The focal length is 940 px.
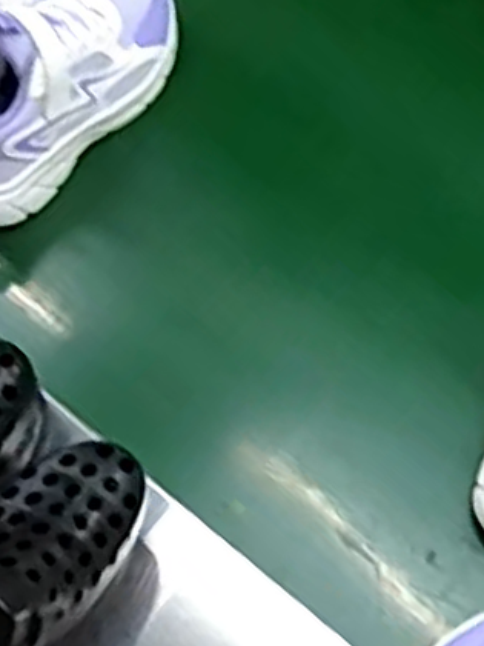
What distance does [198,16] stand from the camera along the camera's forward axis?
861 mm

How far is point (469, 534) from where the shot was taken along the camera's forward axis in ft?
2.054

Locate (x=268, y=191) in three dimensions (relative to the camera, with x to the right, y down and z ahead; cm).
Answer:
(2.3, -10.7, 77.2)

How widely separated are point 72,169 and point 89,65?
0.082m

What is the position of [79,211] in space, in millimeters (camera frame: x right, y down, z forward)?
(-127, -88, 766)

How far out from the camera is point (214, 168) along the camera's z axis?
777mm

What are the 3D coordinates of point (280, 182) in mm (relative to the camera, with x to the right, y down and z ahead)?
(33, -116, 776)

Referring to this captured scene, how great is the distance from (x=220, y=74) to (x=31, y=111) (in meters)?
0.191

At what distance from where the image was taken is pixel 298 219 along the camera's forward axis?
30.02 inches

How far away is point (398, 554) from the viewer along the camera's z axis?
2.024 ft

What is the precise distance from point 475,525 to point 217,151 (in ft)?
1.206

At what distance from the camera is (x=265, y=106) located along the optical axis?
806mm

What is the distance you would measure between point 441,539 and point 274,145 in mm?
356

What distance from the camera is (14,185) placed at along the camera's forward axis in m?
0.718

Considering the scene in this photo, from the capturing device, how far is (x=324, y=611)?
606mm

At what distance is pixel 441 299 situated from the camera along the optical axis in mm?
718
